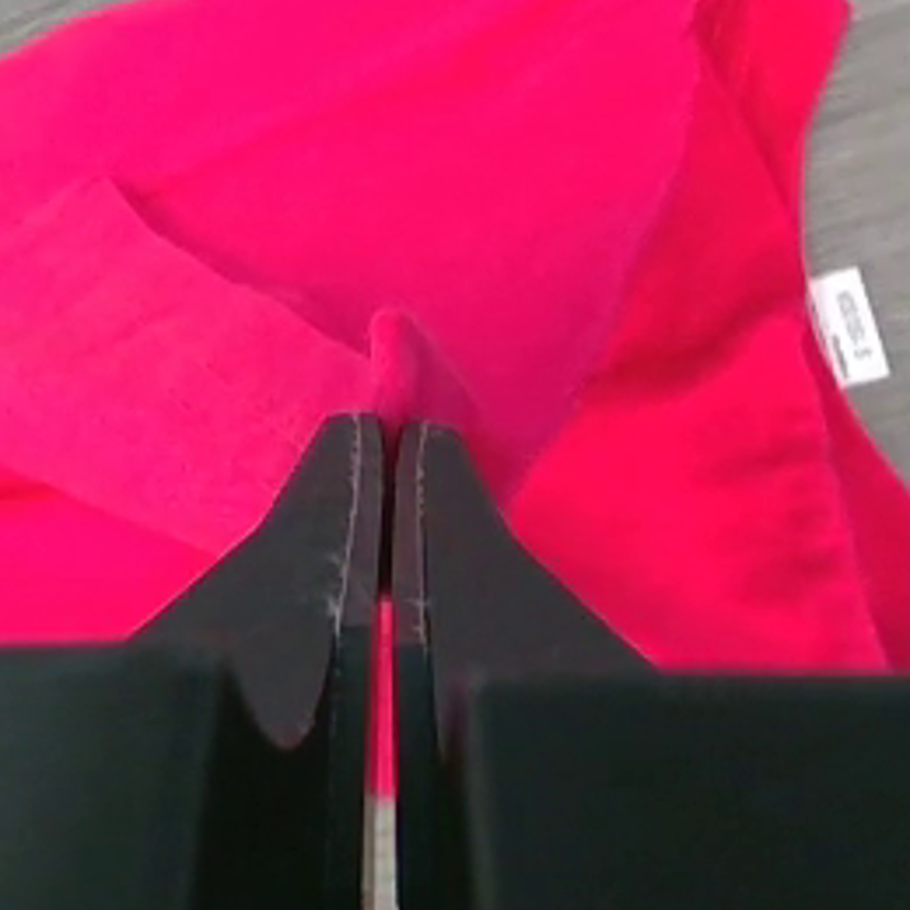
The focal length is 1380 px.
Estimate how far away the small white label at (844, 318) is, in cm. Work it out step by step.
Real span ≈ 2.5 cm
Endpoints: (829, 273), (866, 382)
Apparent span = sqrt((866 - 829)^2 + (382 - 273)^2) = 115 px
Distance from the camera = focal length * real span / apparent span = 1380 * 2.5 / 115 = 30.0 cm
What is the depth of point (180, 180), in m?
0.34
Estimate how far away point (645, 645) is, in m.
0.28
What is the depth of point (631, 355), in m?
0.29
